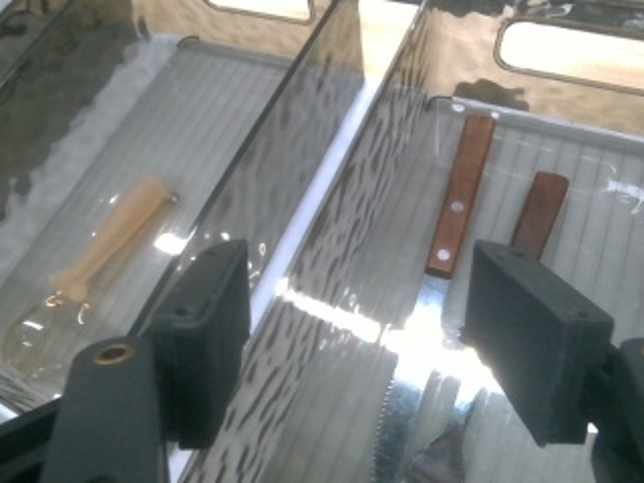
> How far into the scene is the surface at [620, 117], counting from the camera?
Estimated at 22.8 cm.
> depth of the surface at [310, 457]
Estimated at 19.3 cm.
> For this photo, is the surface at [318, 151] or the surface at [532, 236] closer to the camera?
Should be the surface at [532, 236].
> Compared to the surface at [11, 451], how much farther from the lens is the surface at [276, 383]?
Around 11.3 cm, I think.
